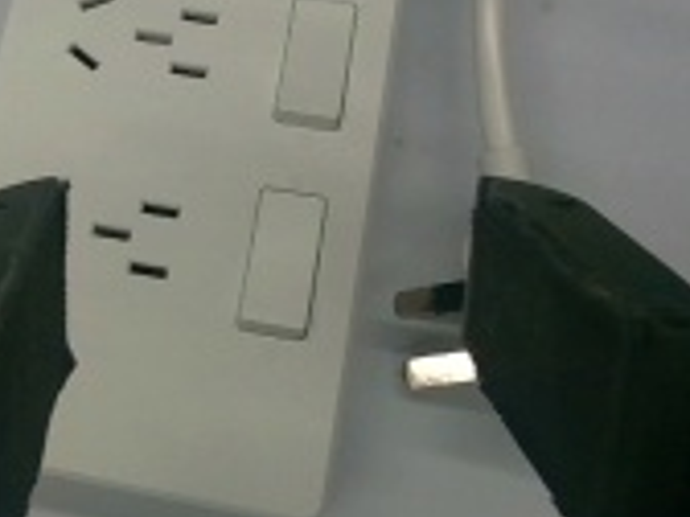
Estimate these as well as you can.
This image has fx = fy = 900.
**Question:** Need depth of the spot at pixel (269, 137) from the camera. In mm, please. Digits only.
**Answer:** 186

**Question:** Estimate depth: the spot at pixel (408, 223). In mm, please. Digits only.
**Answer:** 211

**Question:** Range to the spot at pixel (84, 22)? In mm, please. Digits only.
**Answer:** 187

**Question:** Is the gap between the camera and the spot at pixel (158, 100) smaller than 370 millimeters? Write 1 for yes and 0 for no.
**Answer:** 1

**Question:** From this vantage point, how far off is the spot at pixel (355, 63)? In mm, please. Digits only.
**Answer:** 190

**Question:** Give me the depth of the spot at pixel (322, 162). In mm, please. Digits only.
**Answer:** 186

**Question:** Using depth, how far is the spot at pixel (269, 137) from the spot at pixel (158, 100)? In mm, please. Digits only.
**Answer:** 25

